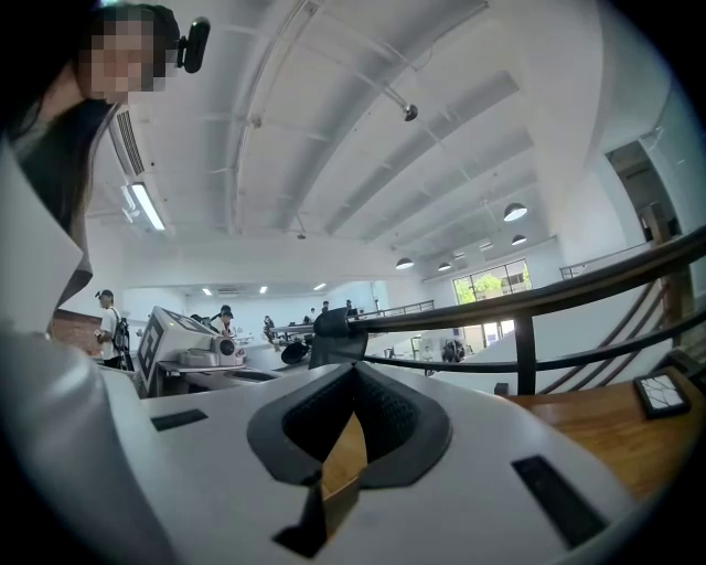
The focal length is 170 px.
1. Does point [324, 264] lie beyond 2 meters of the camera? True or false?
true
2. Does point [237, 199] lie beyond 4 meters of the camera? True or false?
false
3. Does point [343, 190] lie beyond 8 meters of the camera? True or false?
false
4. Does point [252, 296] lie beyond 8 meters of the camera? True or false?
false
